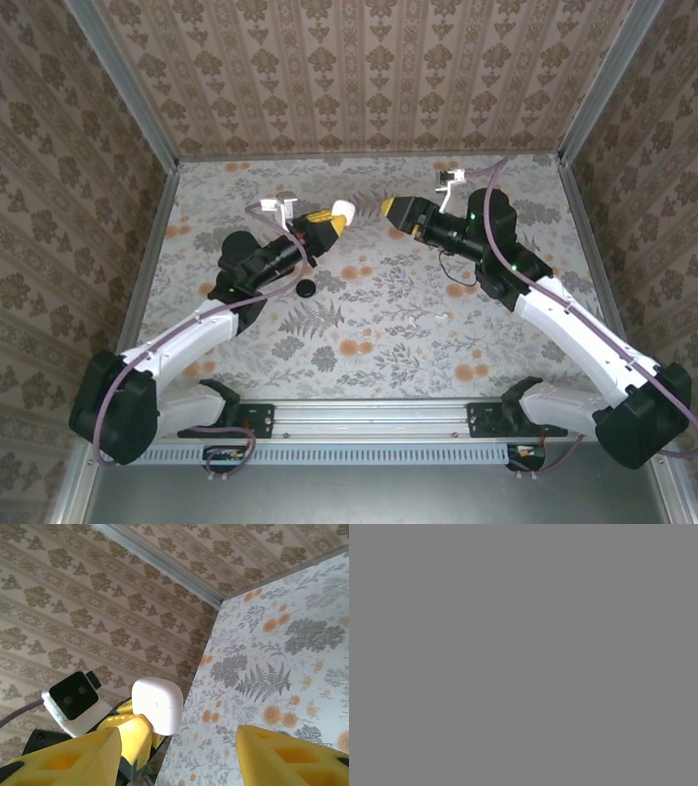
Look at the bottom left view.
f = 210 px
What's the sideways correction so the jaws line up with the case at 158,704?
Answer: Left 1.4 centimetres.
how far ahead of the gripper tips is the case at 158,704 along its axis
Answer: 6.2 centimetres.
